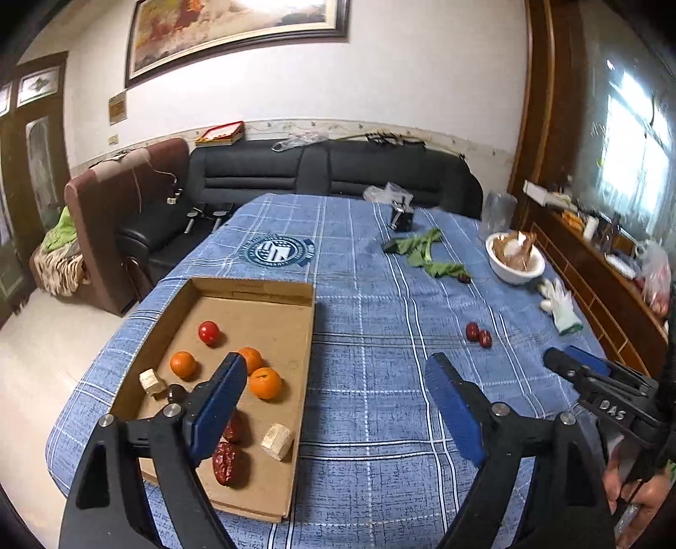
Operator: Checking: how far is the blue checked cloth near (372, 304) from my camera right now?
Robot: 403 millimetres
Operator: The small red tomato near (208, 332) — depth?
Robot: 300 millimetres
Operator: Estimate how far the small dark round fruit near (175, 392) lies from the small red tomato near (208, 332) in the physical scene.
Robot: 94 millimetres
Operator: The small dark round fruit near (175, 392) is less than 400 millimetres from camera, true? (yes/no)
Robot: yes
